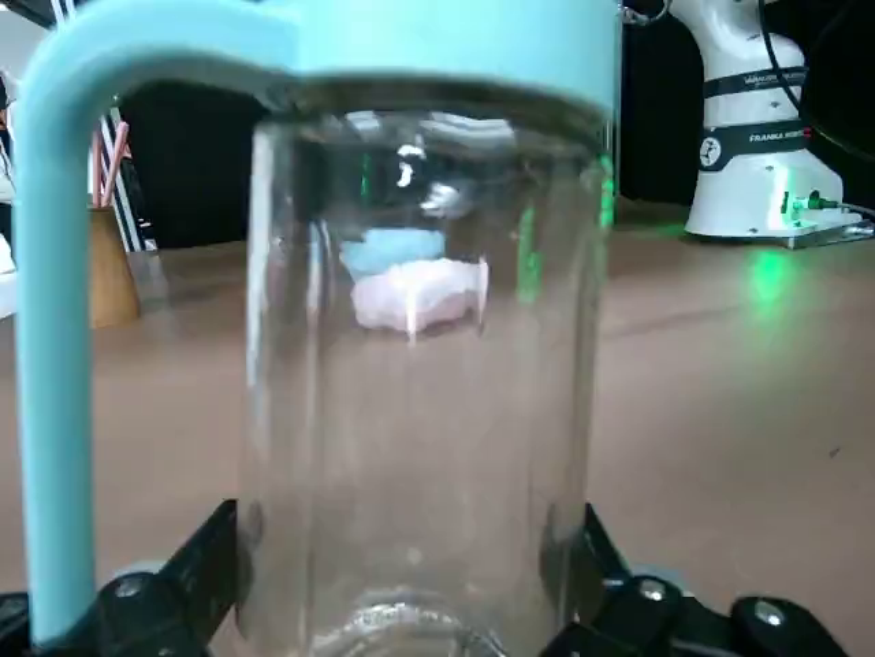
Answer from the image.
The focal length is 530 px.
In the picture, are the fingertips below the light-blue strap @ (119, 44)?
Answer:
Yes.
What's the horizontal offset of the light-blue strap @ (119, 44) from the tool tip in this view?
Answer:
It's 3.7cm to the left.
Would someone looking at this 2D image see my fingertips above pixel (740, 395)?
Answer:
No.
